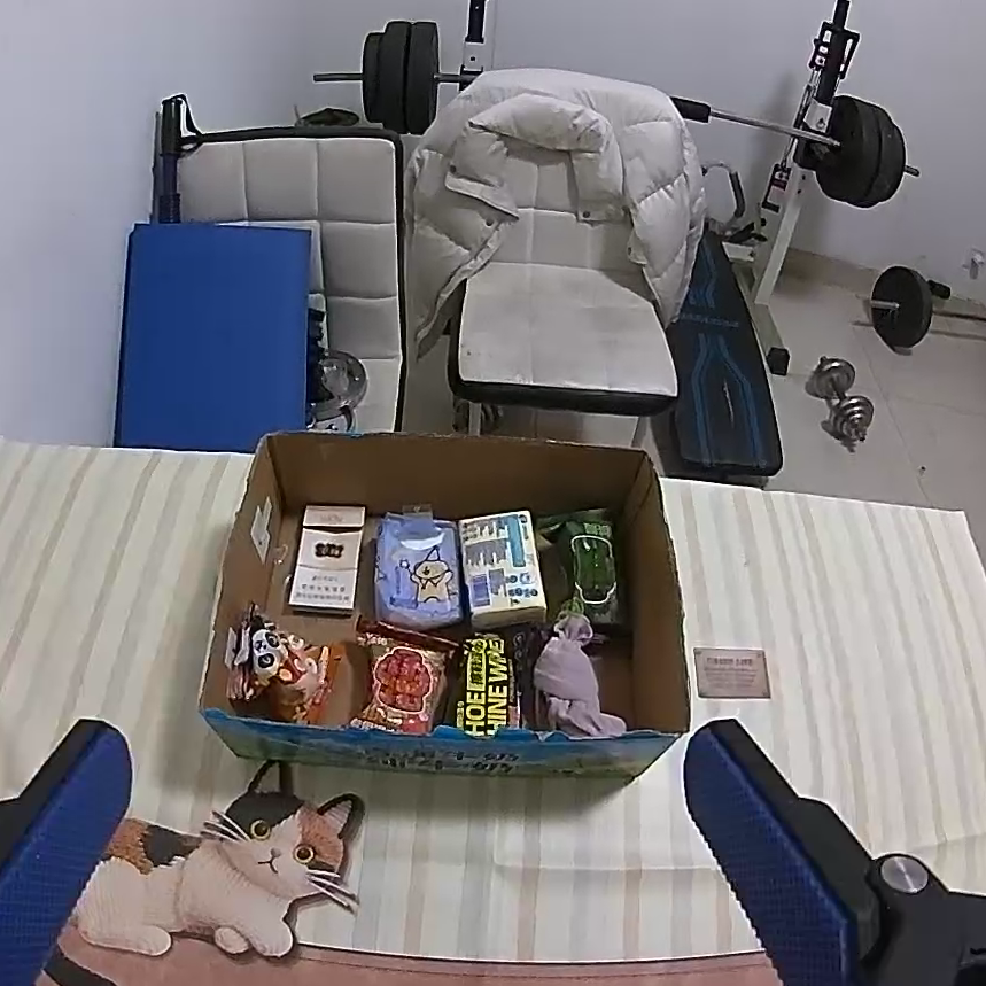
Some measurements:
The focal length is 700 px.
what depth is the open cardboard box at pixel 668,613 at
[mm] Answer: roughly 491 millimeters
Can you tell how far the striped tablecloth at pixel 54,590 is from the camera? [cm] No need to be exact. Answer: roughly 61 centimeters
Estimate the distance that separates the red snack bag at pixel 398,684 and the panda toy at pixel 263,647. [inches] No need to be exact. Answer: roughly 4 inches
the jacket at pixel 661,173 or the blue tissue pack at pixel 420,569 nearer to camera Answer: the blue tissue pack
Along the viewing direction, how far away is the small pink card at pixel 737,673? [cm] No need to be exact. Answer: roughly 56 centimeters
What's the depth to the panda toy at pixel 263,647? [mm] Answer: roughly 511 millimeters
